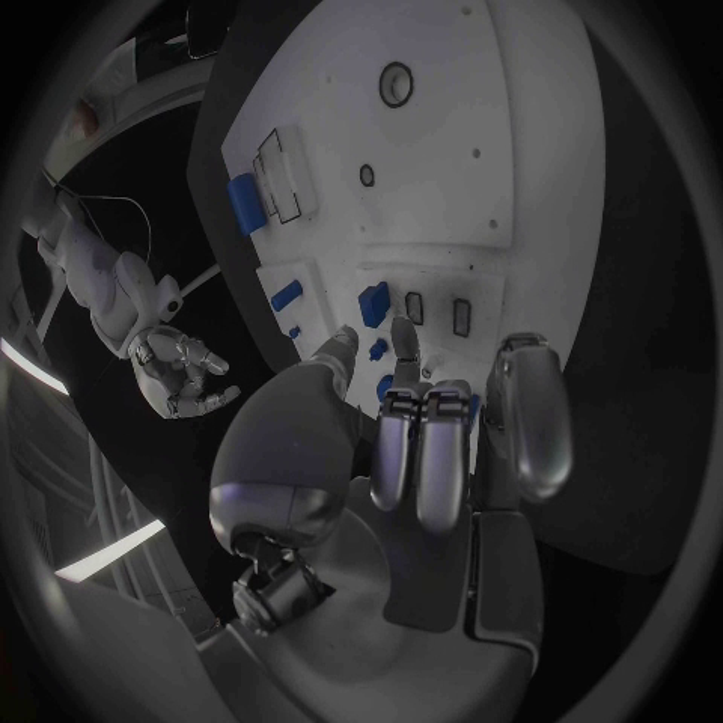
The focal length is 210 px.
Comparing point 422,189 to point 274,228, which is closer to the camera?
point 422,189

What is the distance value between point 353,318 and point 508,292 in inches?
5.94

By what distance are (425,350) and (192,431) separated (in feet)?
3.929

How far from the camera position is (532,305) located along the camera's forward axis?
0.314 ft

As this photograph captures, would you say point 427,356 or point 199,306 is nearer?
point 427,356

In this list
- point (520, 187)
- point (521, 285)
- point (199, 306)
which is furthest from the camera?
point (199, 306)

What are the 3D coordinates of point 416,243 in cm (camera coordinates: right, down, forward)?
(3.5, -6.6, 12.8)

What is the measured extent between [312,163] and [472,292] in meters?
0.152

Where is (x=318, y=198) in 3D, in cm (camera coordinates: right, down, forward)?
(-4.2, -11.7, 15.6)

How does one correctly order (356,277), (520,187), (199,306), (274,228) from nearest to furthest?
(520,187) < (356,277) < (274,228) < (199,306)

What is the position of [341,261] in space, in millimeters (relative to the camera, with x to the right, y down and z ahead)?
(-23, -77, 182)

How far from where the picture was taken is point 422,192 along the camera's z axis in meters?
0.099

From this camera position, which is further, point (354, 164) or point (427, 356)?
point (427, 356)

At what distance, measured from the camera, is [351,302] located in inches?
8.01

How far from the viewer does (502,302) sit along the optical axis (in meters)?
0.103

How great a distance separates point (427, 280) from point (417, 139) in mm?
72

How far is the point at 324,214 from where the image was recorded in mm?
162

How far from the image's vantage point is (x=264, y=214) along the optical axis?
0.207 m

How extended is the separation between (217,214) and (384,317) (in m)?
0.434

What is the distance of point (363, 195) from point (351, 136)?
35 mm

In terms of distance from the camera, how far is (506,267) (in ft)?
0.318

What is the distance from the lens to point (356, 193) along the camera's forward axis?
0.410ft

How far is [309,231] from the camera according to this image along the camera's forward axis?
0.185 metres
